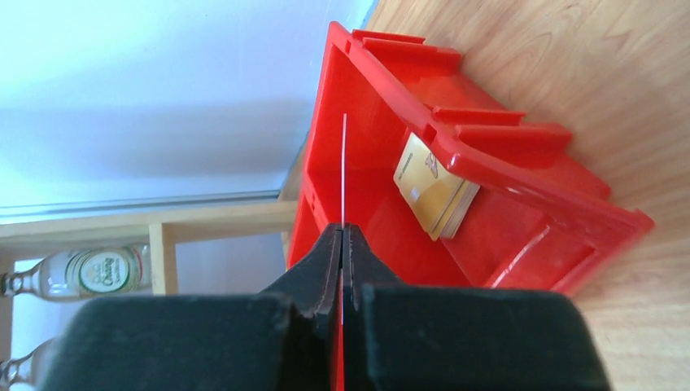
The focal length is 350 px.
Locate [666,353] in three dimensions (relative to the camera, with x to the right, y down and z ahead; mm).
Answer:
(123, 60, 131)

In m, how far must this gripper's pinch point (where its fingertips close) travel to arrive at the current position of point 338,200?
0.107

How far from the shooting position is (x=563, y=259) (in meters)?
0.128

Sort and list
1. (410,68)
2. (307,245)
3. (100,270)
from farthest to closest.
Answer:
(100,270), (307,245), (410,68)

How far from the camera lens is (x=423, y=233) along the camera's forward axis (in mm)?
250

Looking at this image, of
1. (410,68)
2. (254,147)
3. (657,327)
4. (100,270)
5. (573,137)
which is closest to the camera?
(657,327)

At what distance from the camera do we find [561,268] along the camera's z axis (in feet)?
0.426

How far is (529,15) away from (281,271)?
2.194 ft

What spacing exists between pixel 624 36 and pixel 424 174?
12.2 cm

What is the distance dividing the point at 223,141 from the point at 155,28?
23.1cm

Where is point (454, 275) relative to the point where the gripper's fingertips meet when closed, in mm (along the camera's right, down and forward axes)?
(79, 35, 75)

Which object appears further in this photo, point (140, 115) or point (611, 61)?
point (140, 115)

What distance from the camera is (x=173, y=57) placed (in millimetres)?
362

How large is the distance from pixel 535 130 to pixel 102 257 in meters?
0.488

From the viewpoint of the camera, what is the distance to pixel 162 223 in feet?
1.380

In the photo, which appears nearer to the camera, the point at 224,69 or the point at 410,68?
the point at 410,68

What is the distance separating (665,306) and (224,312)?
6.63 inches

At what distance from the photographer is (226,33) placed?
1.142 ft

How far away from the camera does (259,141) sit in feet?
1.855

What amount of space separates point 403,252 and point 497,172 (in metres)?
0.130

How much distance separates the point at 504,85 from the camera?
0.192 meters

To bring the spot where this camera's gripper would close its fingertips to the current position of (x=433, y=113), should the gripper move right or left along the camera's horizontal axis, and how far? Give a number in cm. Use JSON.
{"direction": "right", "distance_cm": 4.1}

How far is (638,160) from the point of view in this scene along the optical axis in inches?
5.35

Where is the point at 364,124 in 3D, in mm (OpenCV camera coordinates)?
(17, -51, 257)

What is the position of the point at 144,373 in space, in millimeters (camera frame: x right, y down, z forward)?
(-17, 15, 30)

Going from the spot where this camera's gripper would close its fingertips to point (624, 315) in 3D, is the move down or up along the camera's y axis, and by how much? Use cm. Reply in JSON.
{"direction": "down", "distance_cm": 3.3}

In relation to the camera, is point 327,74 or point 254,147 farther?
point 254,147
